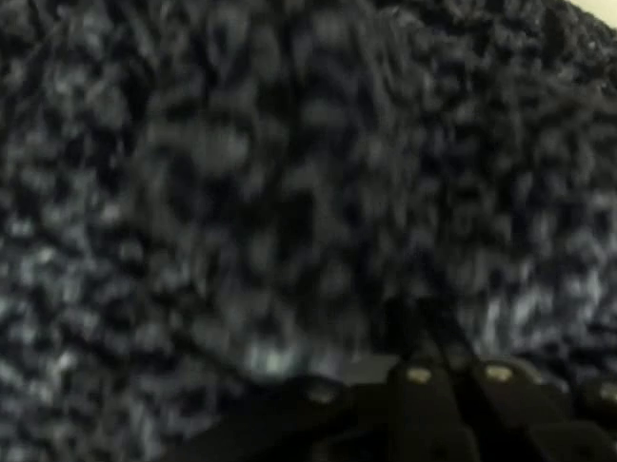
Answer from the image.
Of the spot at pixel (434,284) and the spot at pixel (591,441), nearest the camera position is the spot at pixel (591,441).
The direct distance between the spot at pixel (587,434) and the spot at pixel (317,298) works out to 6.9 centimetres.
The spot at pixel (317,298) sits 15.7 centimetres from the camera.
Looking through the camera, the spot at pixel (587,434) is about 10.2 centimetres away.
